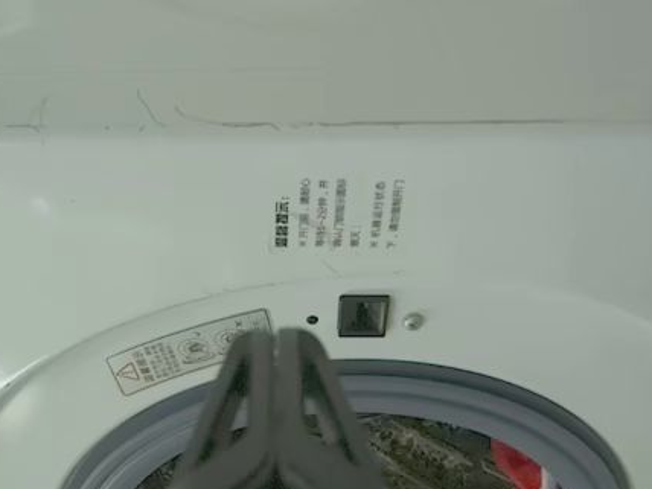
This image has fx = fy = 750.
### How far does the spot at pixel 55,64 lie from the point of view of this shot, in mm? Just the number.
299

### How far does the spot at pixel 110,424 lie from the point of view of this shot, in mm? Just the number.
363

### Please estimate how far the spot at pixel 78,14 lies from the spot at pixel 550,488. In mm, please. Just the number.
412

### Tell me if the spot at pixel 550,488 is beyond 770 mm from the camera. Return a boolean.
false

